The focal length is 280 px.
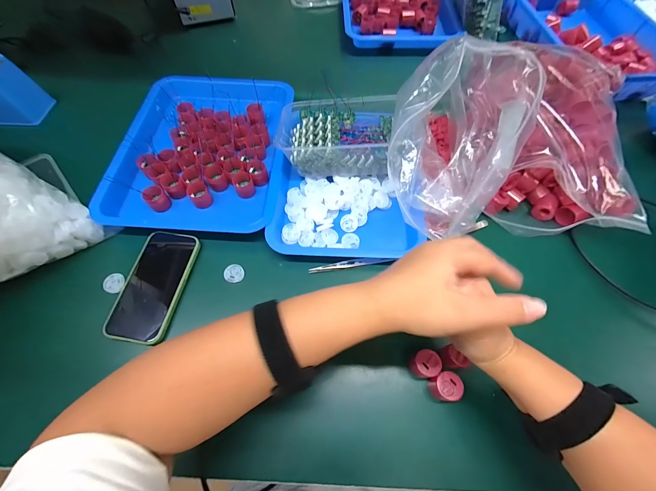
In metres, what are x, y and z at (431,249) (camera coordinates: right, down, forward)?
(0.085, 0.003, 0.234)

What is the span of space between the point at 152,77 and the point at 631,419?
98.5 cm

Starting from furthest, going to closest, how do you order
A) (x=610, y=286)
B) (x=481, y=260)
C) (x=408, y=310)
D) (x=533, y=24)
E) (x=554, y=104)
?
1. (x=533, y=24)
2. (x=554, y=104)
3. (x=610, y=286)
4. (x=481, y=260)
5. (x=408, y=310)

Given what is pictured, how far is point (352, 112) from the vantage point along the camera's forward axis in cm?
47.0

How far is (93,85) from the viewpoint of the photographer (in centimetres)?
69.1

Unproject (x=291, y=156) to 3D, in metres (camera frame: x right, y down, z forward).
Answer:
(-0.055, -0.134, 0.429)

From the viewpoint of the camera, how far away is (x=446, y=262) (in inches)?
8.59

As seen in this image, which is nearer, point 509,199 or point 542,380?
point 542,380

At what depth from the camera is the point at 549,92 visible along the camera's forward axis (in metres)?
0.467

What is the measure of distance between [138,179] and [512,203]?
588mm

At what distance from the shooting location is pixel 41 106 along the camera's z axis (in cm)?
53.9

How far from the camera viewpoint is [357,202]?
438 mm

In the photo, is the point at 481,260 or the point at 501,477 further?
the point at 501,477

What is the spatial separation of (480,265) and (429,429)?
21.2 centimetres

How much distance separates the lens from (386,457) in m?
0.314

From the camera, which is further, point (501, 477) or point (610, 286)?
point (610, 286)

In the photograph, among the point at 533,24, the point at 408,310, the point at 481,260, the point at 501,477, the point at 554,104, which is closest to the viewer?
the point at 408,310

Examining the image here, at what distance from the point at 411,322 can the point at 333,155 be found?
0.958 feet

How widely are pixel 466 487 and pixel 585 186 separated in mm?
415

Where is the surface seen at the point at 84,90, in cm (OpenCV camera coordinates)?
(-57.7, -36.8, 67.4)

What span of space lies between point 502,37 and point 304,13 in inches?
19.64

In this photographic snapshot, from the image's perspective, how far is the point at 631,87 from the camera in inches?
22.30

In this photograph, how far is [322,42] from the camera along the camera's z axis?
799 millimetres
